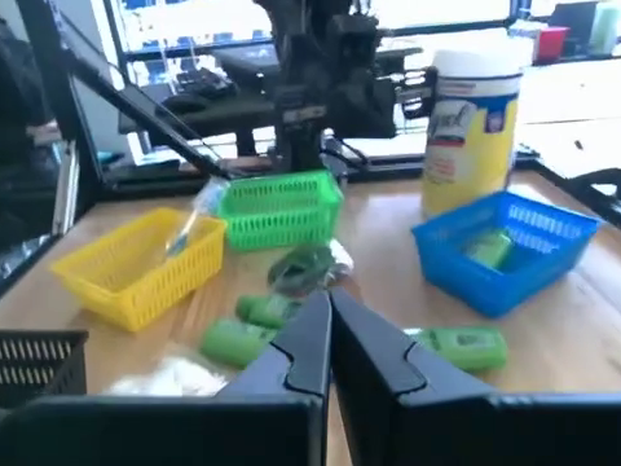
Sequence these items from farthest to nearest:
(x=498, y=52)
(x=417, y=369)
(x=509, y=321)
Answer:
(x=498, y=52) > (x=509, y=321) > (x=417, y=369)

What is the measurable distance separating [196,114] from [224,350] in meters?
0.740

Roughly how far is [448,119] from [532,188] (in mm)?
236

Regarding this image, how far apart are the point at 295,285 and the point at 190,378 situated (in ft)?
0.523

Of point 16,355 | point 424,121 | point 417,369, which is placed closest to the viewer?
point 417,369

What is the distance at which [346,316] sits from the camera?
87 millimetres

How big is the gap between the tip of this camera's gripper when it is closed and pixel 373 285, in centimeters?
33.4

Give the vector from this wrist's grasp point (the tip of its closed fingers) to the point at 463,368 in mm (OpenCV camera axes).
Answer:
(107, 81, 204)

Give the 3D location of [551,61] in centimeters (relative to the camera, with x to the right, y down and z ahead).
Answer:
(115.5, -82.3, 204.7)

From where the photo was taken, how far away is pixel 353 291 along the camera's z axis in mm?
427

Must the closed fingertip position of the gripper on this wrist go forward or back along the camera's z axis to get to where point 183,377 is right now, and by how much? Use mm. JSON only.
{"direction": "forward", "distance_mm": 195}

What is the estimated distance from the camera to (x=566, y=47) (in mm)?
2096

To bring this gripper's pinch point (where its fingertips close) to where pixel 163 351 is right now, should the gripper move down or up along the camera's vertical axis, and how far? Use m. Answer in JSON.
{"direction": "down", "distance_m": 0.086}

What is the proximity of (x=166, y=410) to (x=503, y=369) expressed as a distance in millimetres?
345

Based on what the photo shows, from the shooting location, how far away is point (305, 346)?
7.3cm

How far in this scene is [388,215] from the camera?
1.884 ft

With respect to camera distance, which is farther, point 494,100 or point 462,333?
point 494,100

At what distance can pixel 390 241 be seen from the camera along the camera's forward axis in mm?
514

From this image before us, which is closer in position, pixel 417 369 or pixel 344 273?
pixel 417 369

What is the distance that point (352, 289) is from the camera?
432 millimetres

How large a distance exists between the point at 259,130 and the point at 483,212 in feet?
2.203

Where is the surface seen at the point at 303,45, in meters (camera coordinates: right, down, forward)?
(-0.009, -0.225, 0.504)

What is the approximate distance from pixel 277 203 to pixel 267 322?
243 millimetres

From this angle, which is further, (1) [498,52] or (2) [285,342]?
(1) [498,52]

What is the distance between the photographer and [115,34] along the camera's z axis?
301.9 cm

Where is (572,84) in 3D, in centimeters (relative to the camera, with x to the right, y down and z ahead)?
(190.3, -107.9, 311.2)

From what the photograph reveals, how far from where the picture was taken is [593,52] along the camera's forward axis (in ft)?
6.770
